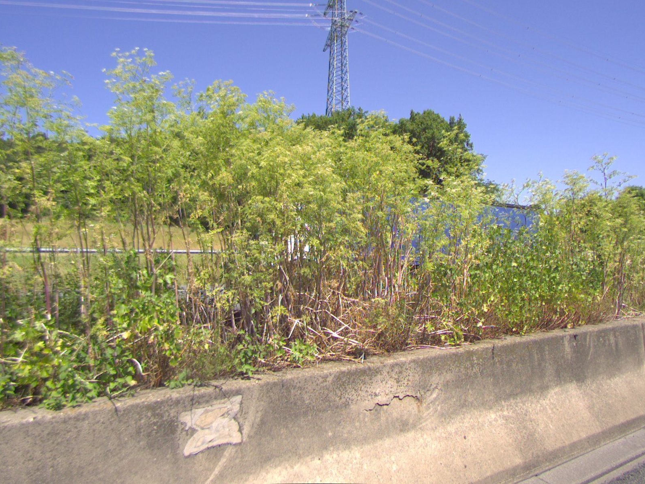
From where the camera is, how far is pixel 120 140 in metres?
2.05

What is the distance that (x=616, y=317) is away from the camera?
4.01m

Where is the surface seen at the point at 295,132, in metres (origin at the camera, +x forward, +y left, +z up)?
(3.24, 0.22, 0.86)

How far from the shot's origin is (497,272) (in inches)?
132

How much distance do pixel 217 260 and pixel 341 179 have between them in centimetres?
144

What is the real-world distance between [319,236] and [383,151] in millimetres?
1016

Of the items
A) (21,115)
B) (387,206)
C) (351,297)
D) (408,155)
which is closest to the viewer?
(21,115)

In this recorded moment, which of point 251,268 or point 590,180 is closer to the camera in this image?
point 251,268

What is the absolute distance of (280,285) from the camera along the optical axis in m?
2.78

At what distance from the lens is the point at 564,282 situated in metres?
3.46

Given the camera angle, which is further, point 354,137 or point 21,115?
point 354,137

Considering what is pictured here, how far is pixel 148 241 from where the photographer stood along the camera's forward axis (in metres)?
2.24

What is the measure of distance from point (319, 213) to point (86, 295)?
1.77 m

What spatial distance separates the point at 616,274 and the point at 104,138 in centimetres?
553

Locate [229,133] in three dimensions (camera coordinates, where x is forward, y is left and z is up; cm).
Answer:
(297, 70, 78)

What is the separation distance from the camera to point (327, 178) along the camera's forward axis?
117 inches

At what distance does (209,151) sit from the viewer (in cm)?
272

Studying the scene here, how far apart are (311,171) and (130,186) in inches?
40.5

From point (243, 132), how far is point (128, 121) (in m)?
0.92

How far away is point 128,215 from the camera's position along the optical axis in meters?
2.33

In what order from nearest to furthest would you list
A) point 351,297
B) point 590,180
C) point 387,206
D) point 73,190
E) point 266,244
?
1. point 73,190
2. point 266,244
3. point 387,206
4. point 351,297
5. point 590,180

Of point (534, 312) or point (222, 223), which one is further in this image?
point (534, 312)

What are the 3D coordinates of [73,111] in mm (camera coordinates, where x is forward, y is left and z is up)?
(2108, 1328, 664)
